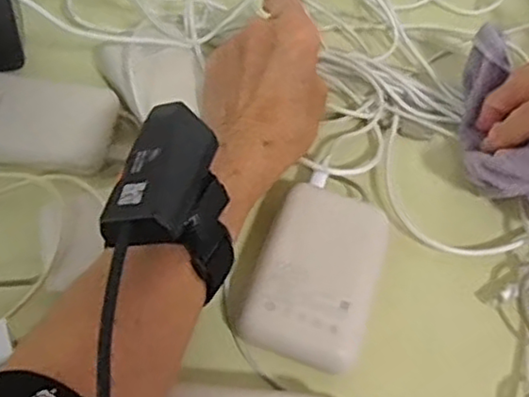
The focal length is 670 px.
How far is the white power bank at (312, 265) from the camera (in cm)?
36.9
